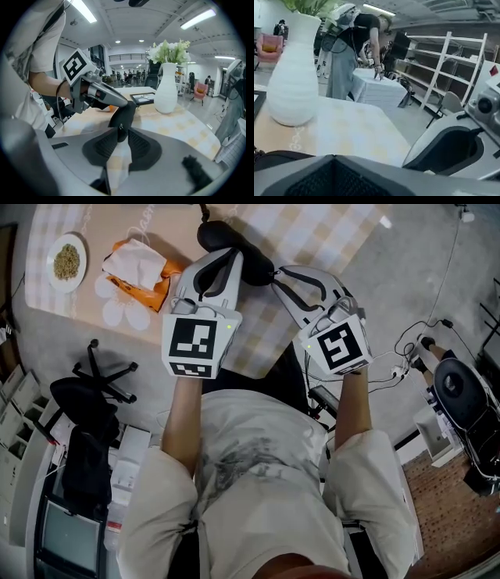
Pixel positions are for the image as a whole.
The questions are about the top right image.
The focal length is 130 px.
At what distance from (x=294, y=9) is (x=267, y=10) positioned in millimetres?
5336

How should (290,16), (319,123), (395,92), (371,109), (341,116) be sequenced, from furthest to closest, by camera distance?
1. (395,92)
2. (371,109)
3. (341,116)
4. (319,123)
5. (290,16)

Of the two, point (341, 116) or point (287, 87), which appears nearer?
point (287, 87)

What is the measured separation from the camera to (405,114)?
2.973 meters

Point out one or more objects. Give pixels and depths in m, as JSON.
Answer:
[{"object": "counter", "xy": [346, 123], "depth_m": 0.308}]

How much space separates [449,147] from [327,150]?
182 mm

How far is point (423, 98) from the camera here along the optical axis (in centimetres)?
381.0

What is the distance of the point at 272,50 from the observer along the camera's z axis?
233.5 cm

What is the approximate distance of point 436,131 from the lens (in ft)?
0.575

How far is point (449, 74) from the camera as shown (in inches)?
134.89

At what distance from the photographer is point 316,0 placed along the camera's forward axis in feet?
0.593

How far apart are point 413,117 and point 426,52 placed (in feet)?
6.882

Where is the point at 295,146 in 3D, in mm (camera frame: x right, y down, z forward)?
(-127, 83, 183)

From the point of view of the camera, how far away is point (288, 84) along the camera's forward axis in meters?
0.184

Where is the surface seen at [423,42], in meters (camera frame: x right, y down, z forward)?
(1.545, -1.746, 4.242)

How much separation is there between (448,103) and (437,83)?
1.679 meters

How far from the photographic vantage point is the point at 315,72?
232mm

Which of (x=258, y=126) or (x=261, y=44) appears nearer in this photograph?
(x=258, y=126)
